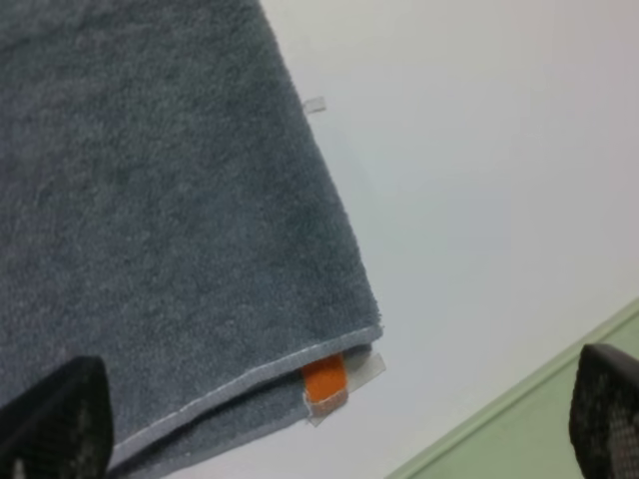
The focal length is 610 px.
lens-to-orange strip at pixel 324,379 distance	24.1 cm
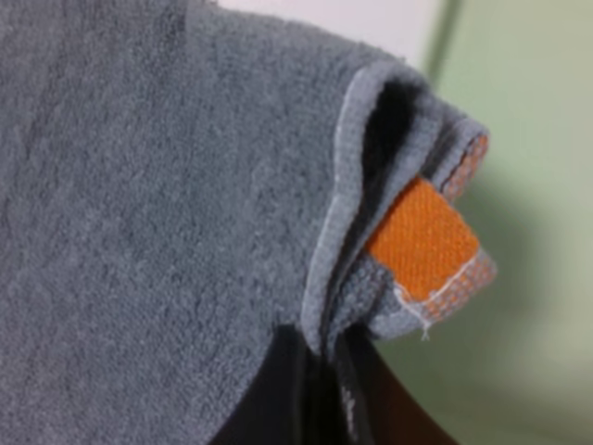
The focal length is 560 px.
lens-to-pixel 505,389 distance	21.1 cm
